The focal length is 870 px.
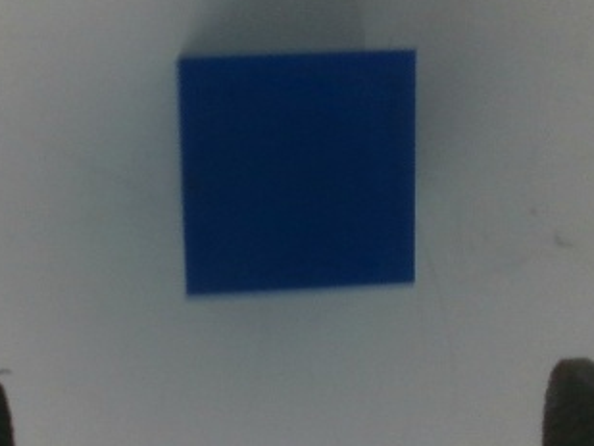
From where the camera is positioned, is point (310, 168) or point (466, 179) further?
point (466, 179)

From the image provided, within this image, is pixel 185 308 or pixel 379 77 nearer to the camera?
pixel 379 77

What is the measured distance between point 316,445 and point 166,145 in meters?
0.096

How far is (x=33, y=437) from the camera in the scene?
0.237 m

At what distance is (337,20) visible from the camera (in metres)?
0.228

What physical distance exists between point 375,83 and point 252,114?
2.8cm

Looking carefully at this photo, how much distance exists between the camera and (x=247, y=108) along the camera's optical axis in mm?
184

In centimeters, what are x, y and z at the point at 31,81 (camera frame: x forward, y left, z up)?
(21.6, 6.7, 3.6)

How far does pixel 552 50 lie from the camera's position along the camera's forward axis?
23.5cm

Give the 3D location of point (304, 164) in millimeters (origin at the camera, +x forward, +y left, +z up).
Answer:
(188, -2, 13)

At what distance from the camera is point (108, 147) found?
23.0 cm

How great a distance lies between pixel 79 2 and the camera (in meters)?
0.216

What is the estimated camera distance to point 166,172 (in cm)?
23.2

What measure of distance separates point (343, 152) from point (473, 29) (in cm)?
6.6

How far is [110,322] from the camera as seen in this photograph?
236 millimetres

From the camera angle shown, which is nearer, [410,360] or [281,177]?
[281,177]

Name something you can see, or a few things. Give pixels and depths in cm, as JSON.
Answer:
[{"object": "blue cube", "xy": [298, 173], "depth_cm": 18.8}]
